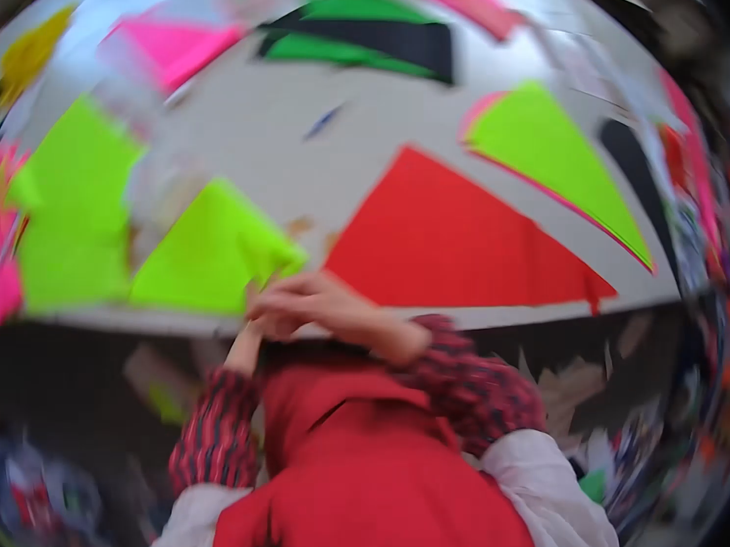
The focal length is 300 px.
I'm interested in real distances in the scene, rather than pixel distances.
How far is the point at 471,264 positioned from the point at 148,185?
27.71 inches

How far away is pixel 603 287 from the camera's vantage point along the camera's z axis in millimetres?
742

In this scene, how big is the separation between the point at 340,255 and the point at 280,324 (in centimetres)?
30.3

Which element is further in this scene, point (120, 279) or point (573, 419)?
point (573, 419)

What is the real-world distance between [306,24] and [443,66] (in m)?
0.367

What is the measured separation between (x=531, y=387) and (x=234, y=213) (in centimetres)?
51.9

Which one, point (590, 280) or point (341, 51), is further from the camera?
point (590, 280)

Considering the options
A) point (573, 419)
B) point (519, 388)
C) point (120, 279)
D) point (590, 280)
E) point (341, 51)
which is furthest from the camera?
point (573, 419)

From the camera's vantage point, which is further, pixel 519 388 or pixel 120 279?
pixel 120 279

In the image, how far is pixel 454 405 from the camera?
0.324 m

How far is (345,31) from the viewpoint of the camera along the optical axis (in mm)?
571

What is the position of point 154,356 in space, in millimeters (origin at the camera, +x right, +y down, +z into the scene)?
(-1019, 420, 1194)

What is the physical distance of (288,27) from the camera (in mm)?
557

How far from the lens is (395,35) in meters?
0.597

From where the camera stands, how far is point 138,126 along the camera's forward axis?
481 millimetres

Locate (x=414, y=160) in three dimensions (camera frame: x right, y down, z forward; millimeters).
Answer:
(108, -236, 602)

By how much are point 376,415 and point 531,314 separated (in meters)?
0.505

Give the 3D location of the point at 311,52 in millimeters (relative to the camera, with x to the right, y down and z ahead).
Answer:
(-107, -522, 569)

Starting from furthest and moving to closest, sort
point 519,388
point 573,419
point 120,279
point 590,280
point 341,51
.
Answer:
point 573,419, point 590,280, point 341,51, point 120,279, point 519,388

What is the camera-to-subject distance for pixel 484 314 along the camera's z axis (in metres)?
0.633

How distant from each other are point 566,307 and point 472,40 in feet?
2.676

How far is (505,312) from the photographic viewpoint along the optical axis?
65.5 centimetres

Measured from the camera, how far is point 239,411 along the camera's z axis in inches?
14.51
